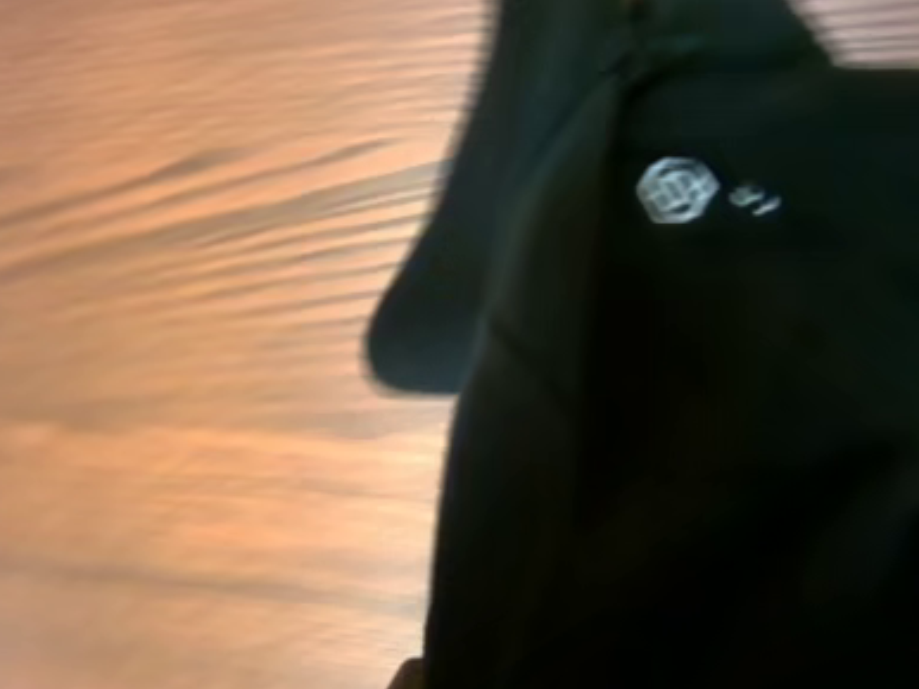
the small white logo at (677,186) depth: 27.9 cm
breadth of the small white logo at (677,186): 2.8 cm
